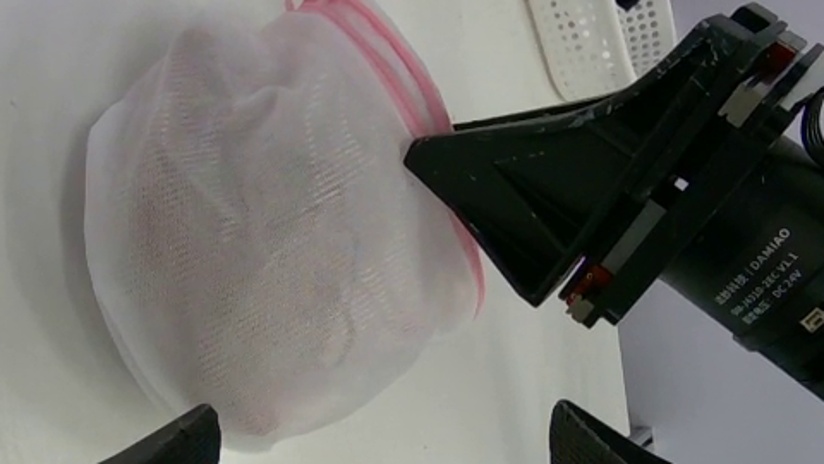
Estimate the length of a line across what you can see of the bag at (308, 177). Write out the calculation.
Physical size ≈ 16.5 cm
Endpoints: (115, 338), (430, 77)
Size in pixels = sqrt((430 - 115)^2 + (338 - 77)^2) = 409 px
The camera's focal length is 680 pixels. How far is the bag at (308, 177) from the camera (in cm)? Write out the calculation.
Depth = focal length * physical size / size in pixels = 680 * 16.5 / 409 = 27.4 cm
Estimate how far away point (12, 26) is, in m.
0.26
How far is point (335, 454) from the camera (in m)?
0.39
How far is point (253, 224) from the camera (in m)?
0.25
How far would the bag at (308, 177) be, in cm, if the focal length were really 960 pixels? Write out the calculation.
Depth = focal length * physical size / size in pixels = 960 * 16.5 / 409 = 38.7 cm
